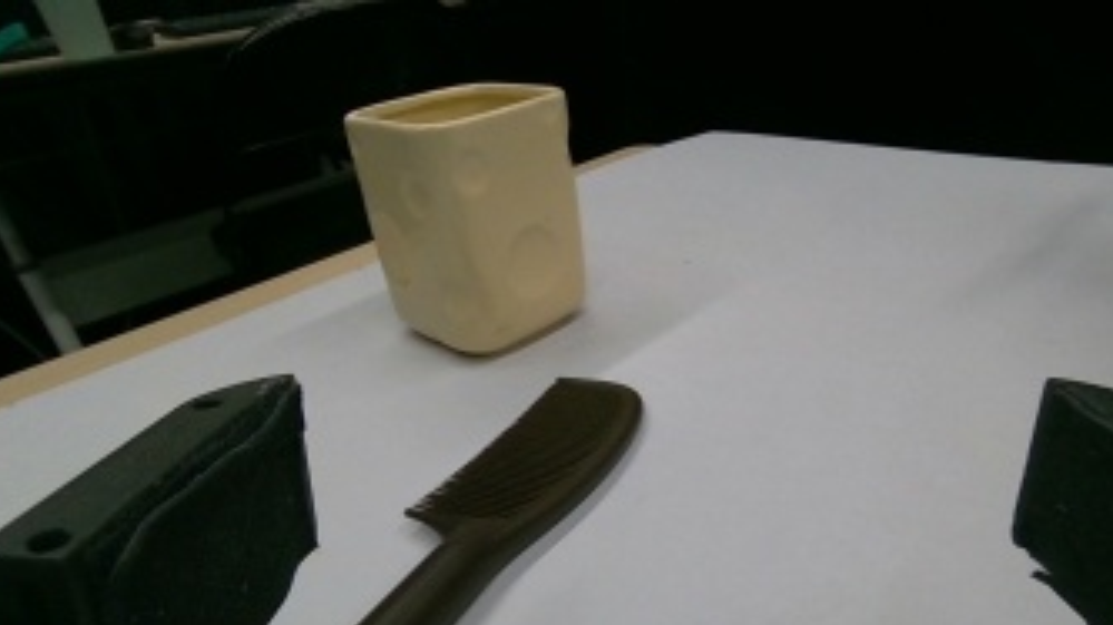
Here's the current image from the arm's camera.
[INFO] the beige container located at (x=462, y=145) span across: 9.9cm.
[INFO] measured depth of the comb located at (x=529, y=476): 25.6cm.
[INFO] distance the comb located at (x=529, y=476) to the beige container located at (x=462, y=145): 13.9cm.
